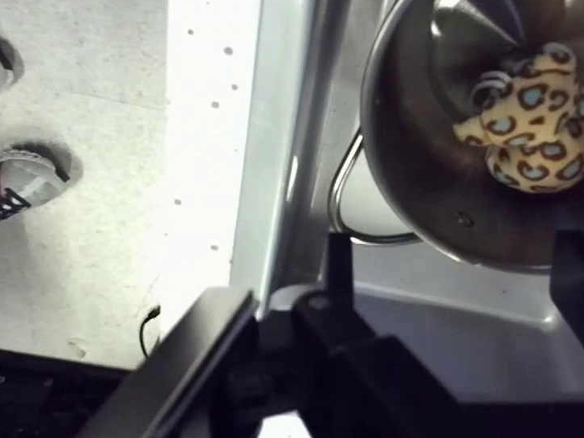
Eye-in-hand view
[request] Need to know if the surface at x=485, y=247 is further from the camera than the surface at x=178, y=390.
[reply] Yes.
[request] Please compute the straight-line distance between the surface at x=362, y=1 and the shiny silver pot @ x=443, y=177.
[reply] 7.4 cm.
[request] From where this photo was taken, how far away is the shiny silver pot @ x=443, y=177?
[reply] 23.0 cm.
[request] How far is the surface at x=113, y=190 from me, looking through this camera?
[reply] 124.0 cm.
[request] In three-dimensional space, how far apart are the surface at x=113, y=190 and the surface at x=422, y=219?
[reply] 109.8 cm.
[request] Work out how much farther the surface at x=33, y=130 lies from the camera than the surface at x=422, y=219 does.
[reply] 95.8 cm.
